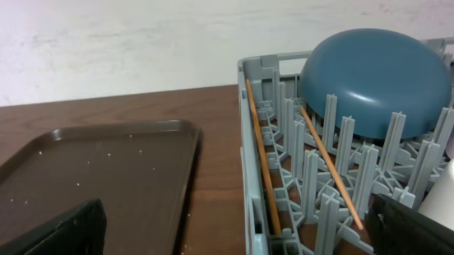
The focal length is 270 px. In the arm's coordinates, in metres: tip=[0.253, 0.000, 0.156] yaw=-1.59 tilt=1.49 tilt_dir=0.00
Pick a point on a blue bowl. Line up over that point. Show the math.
Blue bowl: at (370, 66)
Going straight down, the gripper lands: below the picture
Gap right in the picture ≈ 0.174 m
Gap up in the picture ≈ 0.276 m
Picture right, in the arm's axes = (cos(yaw), sin(yaw)) = (cos(-1.59), sin(-1.59)) = (-0.019, -1.000)
Picture up, in the arm's axes = (-sin(yaw), cos(yaw)) = (1.000, -0.019)
Move = gap right × picture right + gap up × picture up = 0.174 × (-0.019, -1.000) + 0.276 × (1.000, -0.019) = (0.273, -0.179) m
Target = tip + move = (0.253, 0.000) + (0.273, -0.179) = (0.526, -0.179) m
Distance to move = √(0.273² + (-0.179)²) = 0.326 m
Lined up already (within 0.02 m)? 0.326 ≥ 0.02, so no
